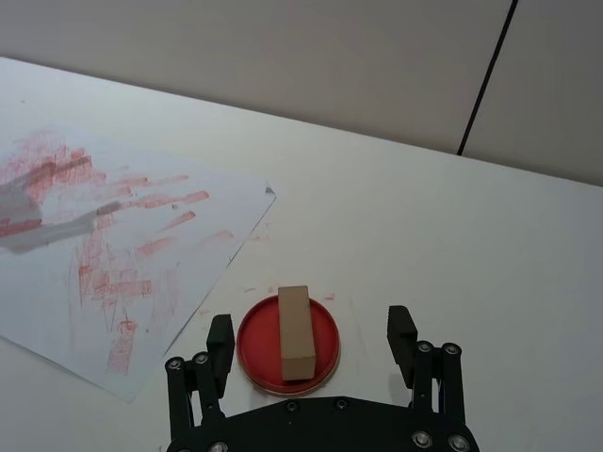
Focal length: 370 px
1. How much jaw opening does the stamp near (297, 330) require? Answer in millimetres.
20 millimetres, roughly.
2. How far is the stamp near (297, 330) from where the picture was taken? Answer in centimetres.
Roughly 22.3 centimetres from the viewpoint.
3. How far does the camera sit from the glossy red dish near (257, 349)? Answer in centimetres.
24.2 centimetres, roughly.
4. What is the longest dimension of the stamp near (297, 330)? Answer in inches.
Around 2.3 inches, longest side.
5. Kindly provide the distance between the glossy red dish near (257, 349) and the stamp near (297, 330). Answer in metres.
Around 0.037 metres, point to point.
